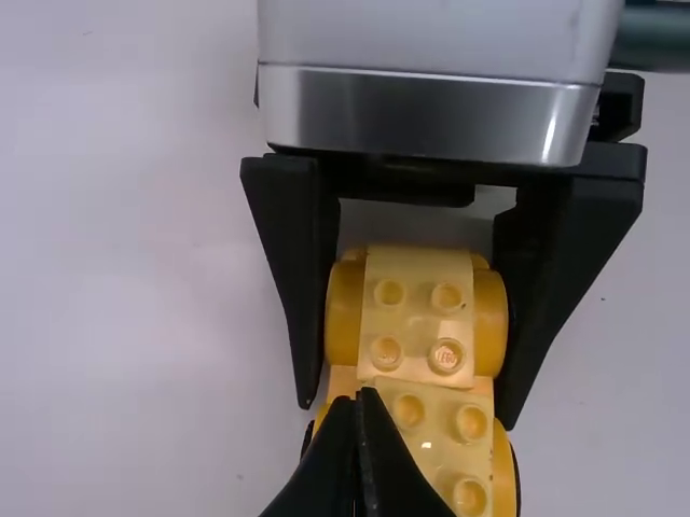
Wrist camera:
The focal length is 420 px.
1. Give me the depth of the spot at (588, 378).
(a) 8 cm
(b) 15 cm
(b)
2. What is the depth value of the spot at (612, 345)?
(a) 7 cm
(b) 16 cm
(b)
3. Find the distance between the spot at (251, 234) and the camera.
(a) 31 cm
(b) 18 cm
(b)
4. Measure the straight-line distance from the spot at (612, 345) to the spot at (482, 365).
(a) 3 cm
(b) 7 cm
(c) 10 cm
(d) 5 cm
(b)
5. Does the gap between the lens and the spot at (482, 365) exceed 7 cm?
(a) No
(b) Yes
(b)
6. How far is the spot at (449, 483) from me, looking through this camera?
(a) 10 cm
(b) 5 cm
(a)
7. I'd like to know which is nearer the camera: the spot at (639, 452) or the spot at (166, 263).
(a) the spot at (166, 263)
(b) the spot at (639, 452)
(b)
